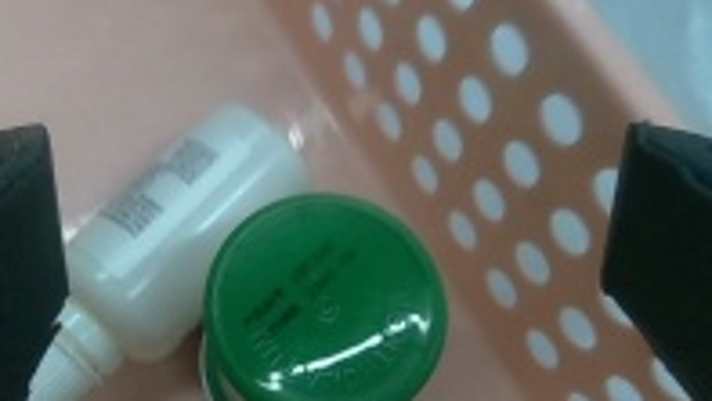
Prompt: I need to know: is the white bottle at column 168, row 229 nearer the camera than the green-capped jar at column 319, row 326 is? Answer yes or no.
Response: no

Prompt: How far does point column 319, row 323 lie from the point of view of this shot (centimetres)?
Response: 12.7cm

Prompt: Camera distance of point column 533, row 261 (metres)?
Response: 0.157m

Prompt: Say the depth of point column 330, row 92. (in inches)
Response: 7.8in

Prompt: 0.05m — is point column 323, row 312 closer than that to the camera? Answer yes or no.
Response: no

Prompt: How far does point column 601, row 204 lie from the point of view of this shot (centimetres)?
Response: 13.4cm

